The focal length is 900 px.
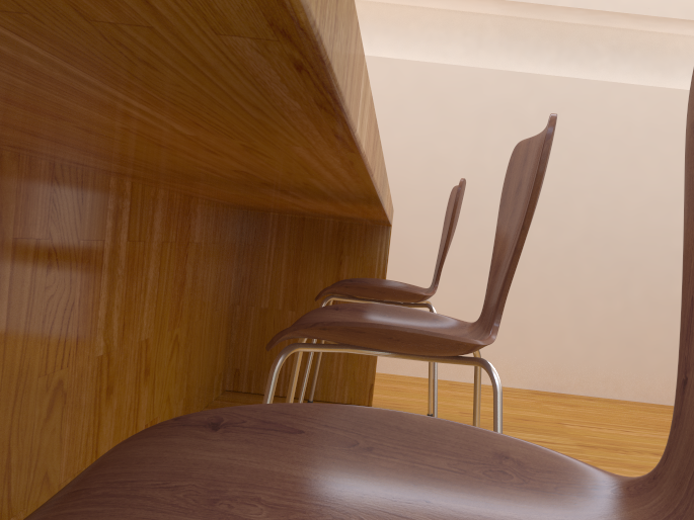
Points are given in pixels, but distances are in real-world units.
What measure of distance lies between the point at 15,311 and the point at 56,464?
32cm

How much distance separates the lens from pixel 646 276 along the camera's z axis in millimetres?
3421

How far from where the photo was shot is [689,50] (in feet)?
11.9

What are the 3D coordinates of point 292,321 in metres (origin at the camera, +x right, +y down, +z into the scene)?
(-0.17, 0.19, 2.73)

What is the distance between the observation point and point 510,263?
3.88ft

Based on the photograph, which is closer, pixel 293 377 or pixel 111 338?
pixel 293 377

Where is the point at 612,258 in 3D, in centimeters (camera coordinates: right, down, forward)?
(102, -1, 343)

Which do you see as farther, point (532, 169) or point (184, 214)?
point (184, 214)

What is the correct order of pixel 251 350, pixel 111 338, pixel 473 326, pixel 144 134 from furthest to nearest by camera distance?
pixel 251 350, pixel 111 338, pixel 473 326, pixel 144 134

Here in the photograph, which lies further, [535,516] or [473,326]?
[473,326]

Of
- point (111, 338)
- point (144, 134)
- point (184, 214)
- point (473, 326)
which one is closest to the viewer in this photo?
point (144, 134)

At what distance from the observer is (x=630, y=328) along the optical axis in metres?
3.43

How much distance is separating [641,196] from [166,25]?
3.34 m

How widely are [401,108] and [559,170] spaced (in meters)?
0.65

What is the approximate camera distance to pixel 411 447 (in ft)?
1.67

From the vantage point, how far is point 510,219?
4.49 feet

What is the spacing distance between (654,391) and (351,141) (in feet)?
10.3

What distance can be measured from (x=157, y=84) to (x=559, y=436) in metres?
2.33

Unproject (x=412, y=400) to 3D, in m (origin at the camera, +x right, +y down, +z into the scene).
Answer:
(0.22, 0.46, 2.93)

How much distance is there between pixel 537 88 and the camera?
3.44m

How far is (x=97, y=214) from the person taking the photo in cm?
145

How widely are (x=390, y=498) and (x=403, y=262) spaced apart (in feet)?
9.92

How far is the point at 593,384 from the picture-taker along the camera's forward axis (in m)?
3.44
